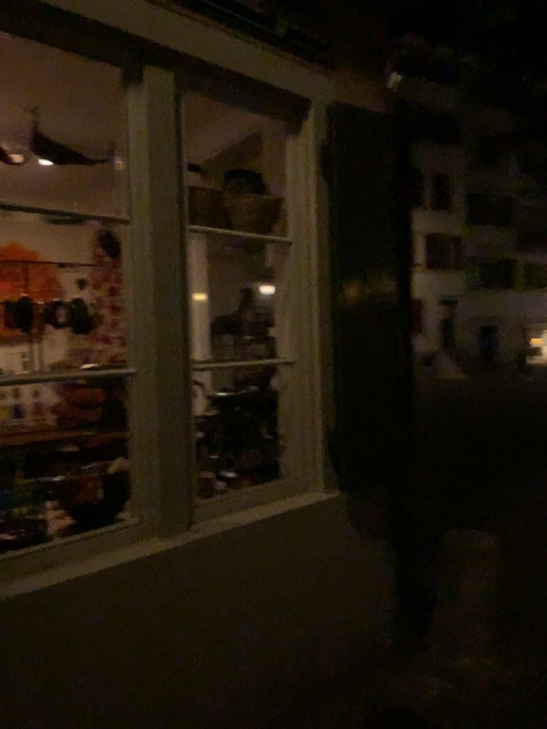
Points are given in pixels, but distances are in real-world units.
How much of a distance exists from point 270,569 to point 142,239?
1.23 m

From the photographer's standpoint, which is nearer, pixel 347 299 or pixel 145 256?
pixel 145 256

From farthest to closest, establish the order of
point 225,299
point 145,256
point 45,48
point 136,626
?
point 225,299 → point 45,48 → point 145,256 → point 136,626

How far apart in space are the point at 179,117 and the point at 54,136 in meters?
1.48

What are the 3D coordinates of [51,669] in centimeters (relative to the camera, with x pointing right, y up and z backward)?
(-58, -82, -161)

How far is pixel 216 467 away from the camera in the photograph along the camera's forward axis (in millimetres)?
2352

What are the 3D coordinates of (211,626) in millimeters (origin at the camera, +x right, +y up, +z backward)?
(-201, -881, -1998)

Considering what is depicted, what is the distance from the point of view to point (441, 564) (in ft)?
8.93

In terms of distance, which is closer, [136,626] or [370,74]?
[136,626]

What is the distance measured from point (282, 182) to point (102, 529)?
1.78 meters

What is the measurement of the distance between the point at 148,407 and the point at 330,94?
4.74 feet

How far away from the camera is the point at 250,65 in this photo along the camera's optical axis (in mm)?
2158

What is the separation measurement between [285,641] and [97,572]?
34.7 inches

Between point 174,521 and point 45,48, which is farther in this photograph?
point 45,48

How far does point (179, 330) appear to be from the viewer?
1960 mm

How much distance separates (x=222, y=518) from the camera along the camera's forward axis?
82.9 inches

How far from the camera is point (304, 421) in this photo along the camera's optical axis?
7.96 feet

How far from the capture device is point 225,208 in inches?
89.6

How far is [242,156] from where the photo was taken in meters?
3.39

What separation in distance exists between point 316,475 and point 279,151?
61.2 inches

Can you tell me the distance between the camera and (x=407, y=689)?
2.40 meters

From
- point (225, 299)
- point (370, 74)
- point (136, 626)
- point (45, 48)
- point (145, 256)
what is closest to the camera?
point (136, 626)

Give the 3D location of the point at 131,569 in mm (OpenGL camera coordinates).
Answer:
(-413, -623, -1789)
